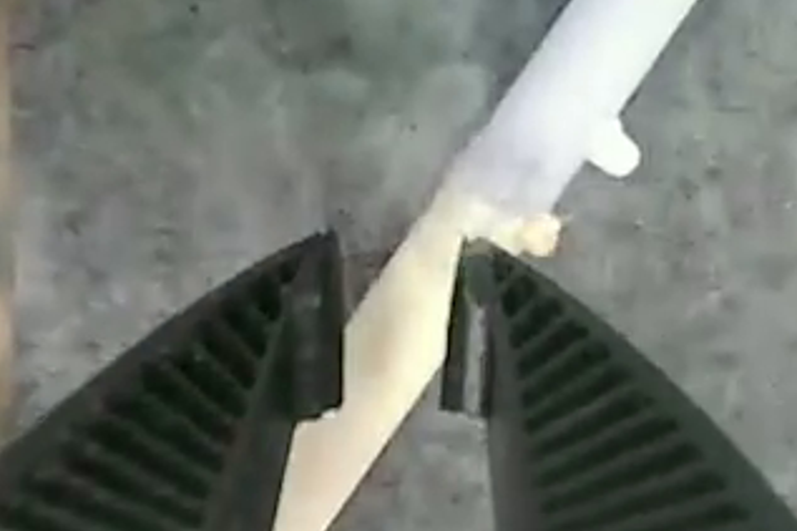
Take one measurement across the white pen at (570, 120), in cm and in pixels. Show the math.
Physical span: about 1.8 cm
Edges: (516, 82), (635, 166)
Apparent span = sqrt((635 - 516)^2 + (166 - 82)^2) = 146 px
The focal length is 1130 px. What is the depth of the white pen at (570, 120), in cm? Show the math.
Distance from the camera = focal length * physical span / apparent span = 1130 * 1.8 / 146 = 13.9 cm
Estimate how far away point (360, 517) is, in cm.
14.1
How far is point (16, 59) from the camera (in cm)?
13.3
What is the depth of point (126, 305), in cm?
13.6
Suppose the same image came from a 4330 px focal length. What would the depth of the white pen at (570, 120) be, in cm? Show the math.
Distance from the camera = focal length * physical span / apparent span = 4330 * 1.8 / 146 = 53.4 cm
